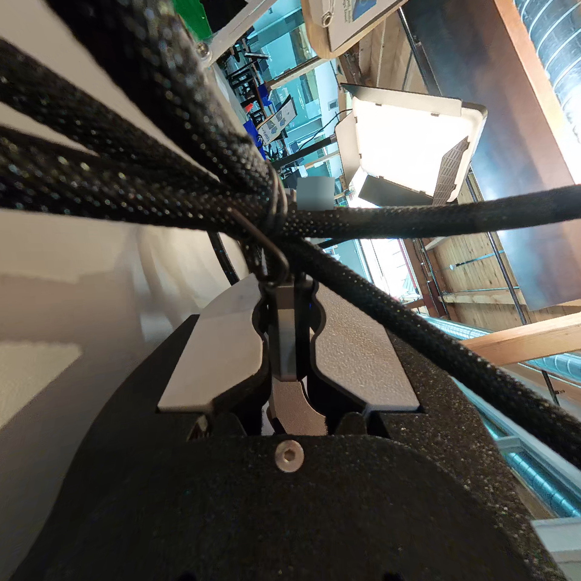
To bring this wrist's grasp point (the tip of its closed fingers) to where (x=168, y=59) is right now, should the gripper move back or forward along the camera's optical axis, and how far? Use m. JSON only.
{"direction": "back", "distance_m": 0.108}

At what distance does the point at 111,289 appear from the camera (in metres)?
0.11

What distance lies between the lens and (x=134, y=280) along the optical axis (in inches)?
4.66

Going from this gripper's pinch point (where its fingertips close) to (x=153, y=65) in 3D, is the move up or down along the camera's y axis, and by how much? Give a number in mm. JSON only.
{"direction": "up", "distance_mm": 23}

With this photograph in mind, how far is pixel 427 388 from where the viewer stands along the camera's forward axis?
6.7 cm

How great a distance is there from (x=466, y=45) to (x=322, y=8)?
2.80m

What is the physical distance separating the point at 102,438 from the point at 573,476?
328.3cm

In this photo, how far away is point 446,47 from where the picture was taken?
203.2cm

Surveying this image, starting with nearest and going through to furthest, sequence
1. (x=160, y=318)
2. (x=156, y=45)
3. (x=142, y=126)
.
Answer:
(x=156, y=45) < (x=160, y=318) < (x=142, y=126)

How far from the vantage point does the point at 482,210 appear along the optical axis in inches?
2.22

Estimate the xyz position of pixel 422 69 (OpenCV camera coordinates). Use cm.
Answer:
(158.1, -263.9, 291.1)

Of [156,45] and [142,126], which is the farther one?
[142,126]

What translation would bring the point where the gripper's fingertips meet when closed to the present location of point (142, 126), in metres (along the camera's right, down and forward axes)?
(-0.098, -0.100, 0.019)

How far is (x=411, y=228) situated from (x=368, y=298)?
0.02 m

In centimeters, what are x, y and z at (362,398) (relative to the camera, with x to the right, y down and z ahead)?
(1.9, 2.9, 6.5)

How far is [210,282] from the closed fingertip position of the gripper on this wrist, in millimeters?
73

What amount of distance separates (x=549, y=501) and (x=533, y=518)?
1.52 m

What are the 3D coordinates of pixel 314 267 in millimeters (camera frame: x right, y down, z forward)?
(7, -6, 66)

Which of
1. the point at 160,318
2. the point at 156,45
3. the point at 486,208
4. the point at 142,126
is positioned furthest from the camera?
the point at 142,126

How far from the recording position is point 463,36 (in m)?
2.00

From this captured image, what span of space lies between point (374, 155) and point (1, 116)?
2.280 feet

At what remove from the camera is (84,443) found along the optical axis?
0.06 metres

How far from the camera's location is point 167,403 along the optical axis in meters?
0.06

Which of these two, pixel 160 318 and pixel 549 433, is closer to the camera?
pixel 549 433

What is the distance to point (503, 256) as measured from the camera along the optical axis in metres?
3.53

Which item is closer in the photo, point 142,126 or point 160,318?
point 160,318

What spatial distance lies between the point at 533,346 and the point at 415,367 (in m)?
2.12
